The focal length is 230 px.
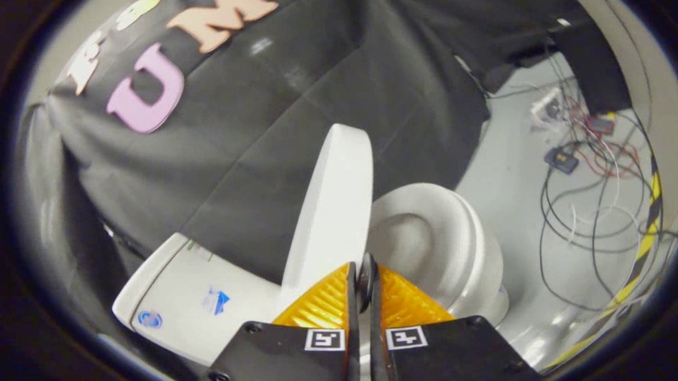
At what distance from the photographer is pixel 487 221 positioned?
0.520 metres

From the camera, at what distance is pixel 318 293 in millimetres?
104

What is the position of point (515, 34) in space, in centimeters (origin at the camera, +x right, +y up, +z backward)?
(67.6, 69.6, -49.1)

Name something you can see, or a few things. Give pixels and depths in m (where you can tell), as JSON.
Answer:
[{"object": "white toilet lid", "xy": [333, 208]}, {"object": "seat ring", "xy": [449, 243]}, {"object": "tank", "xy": [201, 301], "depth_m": 0.274}, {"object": "yellow-and-black striped tape", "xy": [647, 237]}]

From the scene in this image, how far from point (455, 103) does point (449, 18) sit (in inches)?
17.26

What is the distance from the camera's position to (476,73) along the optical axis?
0.747 metres

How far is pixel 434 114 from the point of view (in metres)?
0.756

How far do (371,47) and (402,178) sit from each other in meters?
0.556

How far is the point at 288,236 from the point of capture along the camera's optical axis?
2.289 ft

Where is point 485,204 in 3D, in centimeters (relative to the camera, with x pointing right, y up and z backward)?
(41.1, -5.2, -56.3)

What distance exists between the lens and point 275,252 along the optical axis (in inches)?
27.37

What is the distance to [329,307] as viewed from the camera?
0.304 feet

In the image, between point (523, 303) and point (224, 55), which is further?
point (224, 55)

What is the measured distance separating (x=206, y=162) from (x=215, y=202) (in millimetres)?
134

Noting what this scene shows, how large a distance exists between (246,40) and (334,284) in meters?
0.792

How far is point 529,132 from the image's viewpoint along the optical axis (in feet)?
1.756

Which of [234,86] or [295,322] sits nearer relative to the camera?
[295,322]

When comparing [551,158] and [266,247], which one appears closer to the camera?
[551,158]
